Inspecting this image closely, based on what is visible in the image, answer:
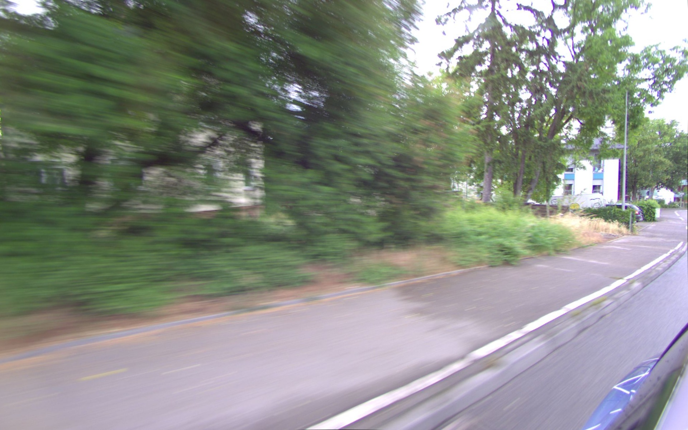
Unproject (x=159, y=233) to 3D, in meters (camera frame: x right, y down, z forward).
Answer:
(-2.18, 0.26, 4.30)

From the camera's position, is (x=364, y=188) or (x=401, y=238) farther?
(x=401, y=238)

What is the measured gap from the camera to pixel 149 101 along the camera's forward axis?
371 centimetres

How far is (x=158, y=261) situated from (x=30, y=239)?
4.64 feet

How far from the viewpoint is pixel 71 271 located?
149 inches

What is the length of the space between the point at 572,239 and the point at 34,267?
13.2 m

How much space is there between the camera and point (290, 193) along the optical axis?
18.9 ft

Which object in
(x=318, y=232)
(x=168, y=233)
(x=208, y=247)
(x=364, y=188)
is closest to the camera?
(x=168, y=233)

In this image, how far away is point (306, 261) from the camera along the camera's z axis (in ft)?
19.0

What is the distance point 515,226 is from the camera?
996 centimetres

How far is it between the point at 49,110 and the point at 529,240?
10.6 metres

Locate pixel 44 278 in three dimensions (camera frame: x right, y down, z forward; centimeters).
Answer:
(-297, 66, 359)

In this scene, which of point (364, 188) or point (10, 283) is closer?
point (10, 283)

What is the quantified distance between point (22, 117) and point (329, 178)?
160 inches

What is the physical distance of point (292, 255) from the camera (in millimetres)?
5835

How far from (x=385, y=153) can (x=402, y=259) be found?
1.89 meters

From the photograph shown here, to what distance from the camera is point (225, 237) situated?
17.1 feet

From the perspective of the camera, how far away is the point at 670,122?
63507mm

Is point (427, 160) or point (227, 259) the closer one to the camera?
point (227, 259)

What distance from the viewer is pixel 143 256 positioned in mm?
4288

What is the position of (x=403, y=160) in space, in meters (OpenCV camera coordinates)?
(1.27, -0.95, 7.03)

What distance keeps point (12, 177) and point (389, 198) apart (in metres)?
5.74

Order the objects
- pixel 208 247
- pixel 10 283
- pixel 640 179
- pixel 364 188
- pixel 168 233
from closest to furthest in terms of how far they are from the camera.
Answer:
pixel 10 283
pixel 168 233
pixel 208 247
pixel 364 188
pixel 640 179
